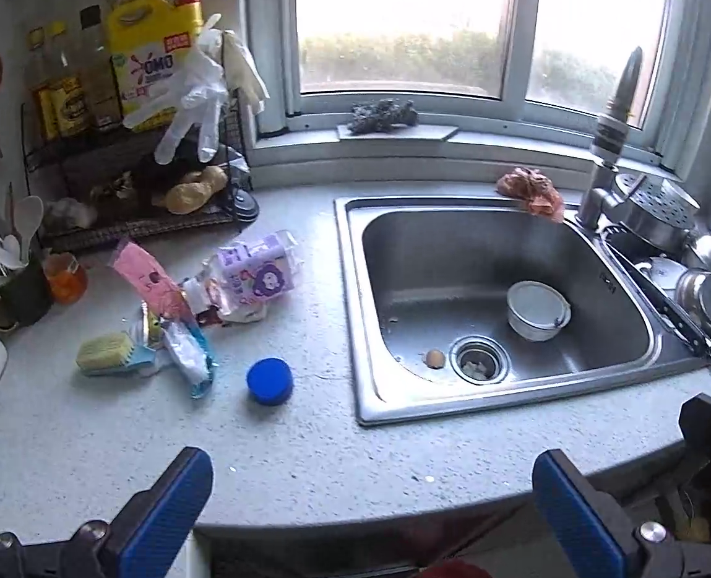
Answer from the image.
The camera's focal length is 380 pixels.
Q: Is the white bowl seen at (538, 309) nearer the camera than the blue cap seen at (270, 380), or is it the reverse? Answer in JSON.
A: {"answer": "blue cap"}
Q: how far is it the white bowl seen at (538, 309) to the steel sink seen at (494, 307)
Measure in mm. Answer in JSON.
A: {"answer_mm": 96}
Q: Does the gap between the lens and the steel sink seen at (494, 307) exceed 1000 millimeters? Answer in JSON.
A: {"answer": false}
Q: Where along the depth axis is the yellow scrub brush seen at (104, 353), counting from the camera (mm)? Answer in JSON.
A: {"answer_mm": 332}
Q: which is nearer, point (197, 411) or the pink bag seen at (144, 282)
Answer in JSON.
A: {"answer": "point (197, 411)"}
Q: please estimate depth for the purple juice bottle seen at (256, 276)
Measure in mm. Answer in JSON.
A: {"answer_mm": 386}
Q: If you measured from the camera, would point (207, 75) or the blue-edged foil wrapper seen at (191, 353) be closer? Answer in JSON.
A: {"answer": "blue-edged foil wrapper seen at (191, 353)"}
